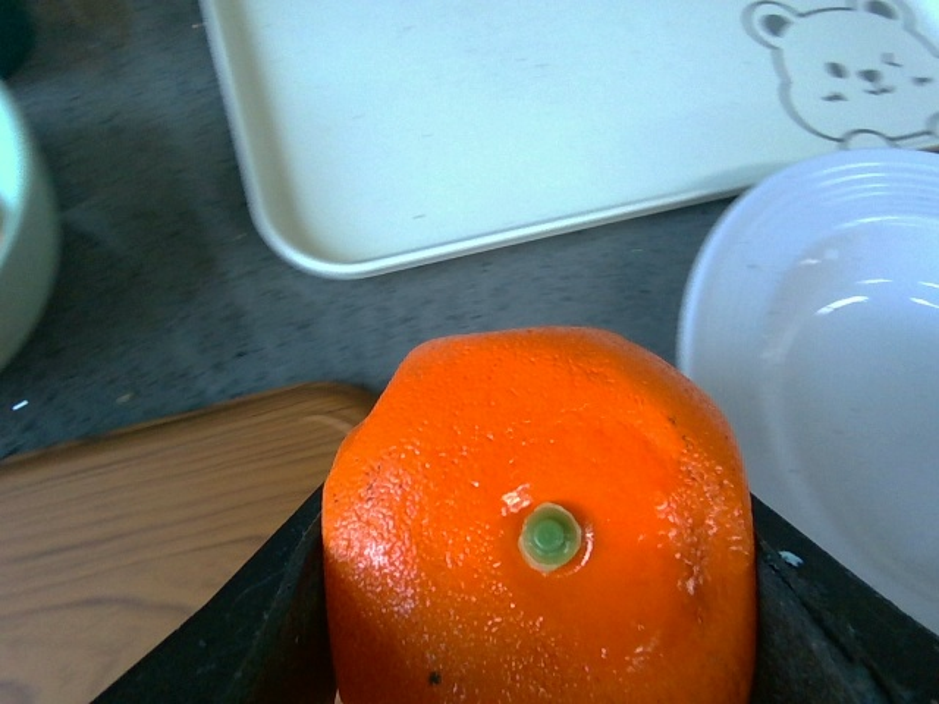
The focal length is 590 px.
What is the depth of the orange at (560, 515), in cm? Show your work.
Real size ≈ 5.6 cm
Endpoints: (323, 515), (750, 515)
Size in the image = 750 - 323 = 427 px
Depth = focal length · real size / size in the image = 590 · 5.6 / 427 = 7.7 cm
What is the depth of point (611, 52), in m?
0.281
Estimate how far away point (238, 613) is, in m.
0.066
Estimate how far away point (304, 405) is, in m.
0.187
